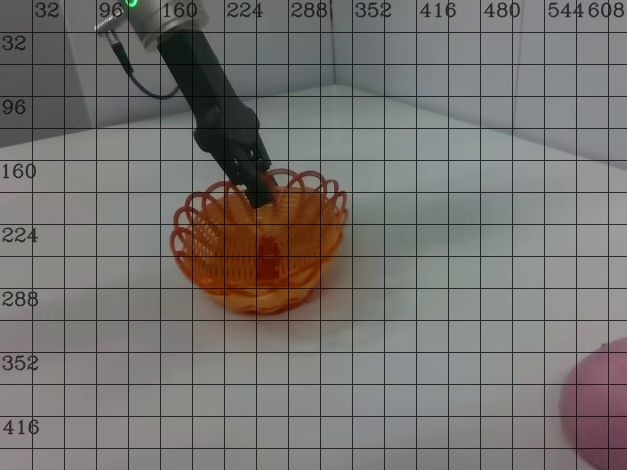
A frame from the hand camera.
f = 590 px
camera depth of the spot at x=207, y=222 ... 44 centimetres
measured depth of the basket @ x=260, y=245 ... 43 centimetres
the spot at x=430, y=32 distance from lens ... 80 centimetres
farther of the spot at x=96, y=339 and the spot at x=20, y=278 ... the spot at x=20, y=278
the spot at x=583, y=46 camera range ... 60 centimetres
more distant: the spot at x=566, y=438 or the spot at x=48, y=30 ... the spot at x=48, y=30
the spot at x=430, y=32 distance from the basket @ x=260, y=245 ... 50 centimetres
